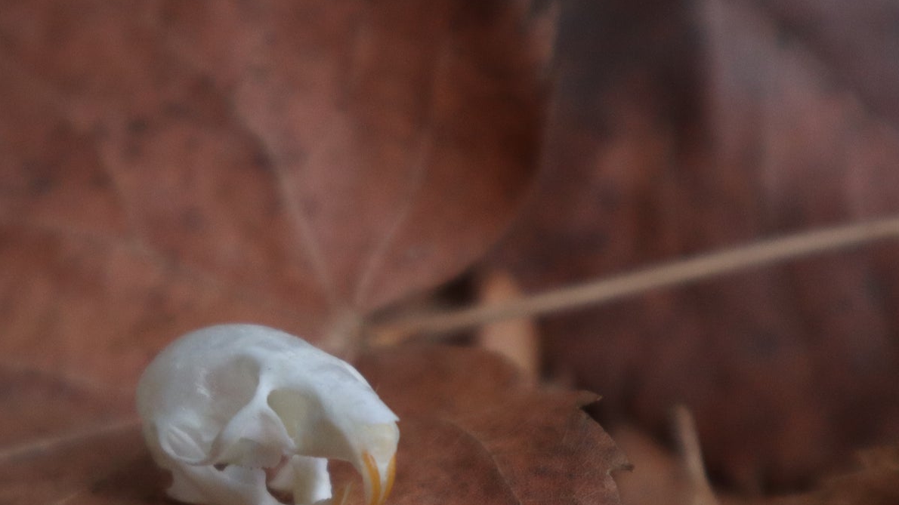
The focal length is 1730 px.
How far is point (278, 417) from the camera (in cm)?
14.4
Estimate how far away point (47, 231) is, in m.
0.191
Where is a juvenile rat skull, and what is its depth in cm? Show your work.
Pixel: (265, 427)
Opposite edges: (138, 384), (395, 470)
Span in pixels = √((395 - 138)² + (470 - 384)²) = 271 px
Real span ≈ 2.3 cm
Depth = focal length · real span / span in pixels = 1730 · 2.3 / 271 = 14.7 cm
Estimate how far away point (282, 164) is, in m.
0.194
